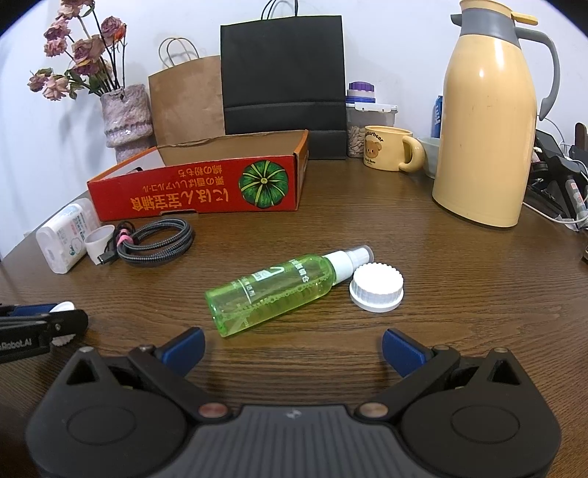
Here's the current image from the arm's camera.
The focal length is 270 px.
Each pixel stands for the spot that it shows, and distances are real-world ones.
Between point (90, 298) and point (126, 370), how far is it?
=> 0.197 m.
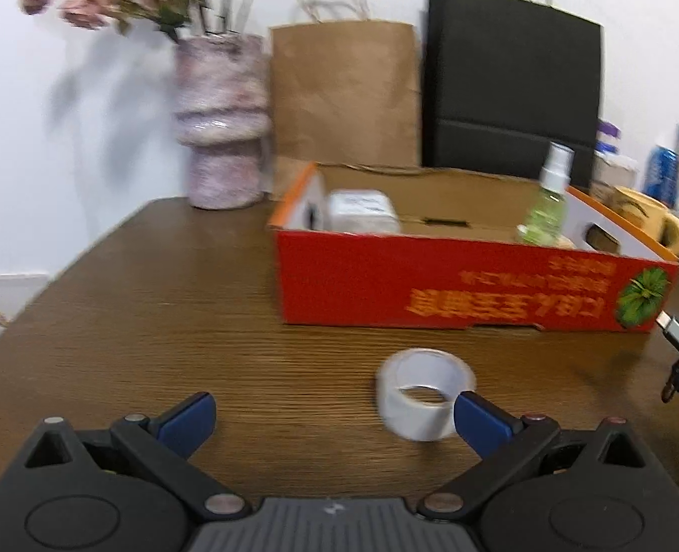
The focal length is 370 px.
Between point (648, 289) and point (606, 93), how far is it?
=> 0.495 m.
